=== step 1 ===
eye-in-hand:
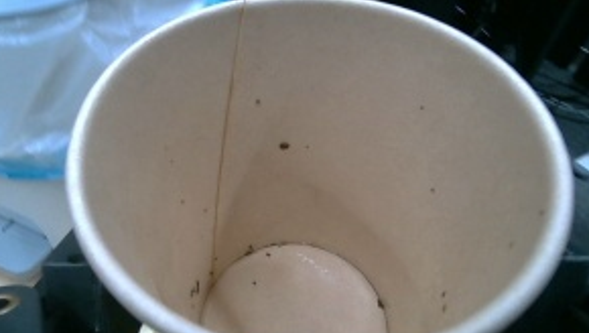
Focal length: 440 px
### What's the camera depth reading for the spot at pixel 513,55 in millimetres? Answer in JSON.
{"value_mm": 2046}

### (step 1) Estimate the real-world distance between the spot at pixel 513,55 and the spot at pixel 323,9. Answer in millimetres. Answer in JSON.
{"value_mm": 2224}

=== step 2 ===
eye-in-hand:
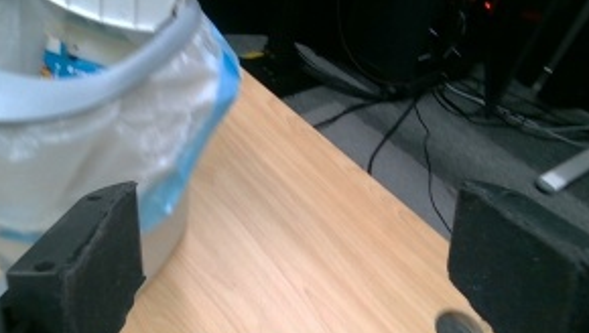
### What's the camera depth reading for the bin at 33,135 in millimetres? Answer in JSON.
{"value_mm": 221}

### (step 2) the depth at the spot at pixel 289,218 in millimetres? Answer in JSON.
{"value_mm": 513}

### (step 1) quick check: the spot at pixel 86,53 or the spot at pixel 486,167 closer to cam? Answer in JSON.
{"value": "spot at pixel 486,167"}

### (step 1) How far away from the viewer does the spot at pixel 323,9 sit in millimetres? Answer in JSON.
{"value_mm": 91}

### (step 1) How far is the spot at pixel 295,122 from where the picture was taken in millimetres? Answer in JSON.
{"value_mm": 113}

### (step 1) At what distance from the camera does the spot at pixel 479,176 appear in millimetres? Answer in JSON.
{"value_mm": 84}

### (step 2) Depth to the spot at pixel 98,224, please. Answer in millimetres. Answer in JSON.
{"value_mm": 75}

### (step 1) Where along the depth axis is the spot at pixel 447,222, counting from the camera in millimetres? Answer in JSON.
{"value_mm": 94}

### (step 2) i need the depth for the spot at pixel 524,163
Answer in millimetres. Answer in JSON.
{"value_mm": 1733}

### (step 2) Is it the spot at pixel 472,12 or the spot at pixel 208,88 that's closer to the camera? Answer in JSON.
{"value": "spot at pixel 208,88"}

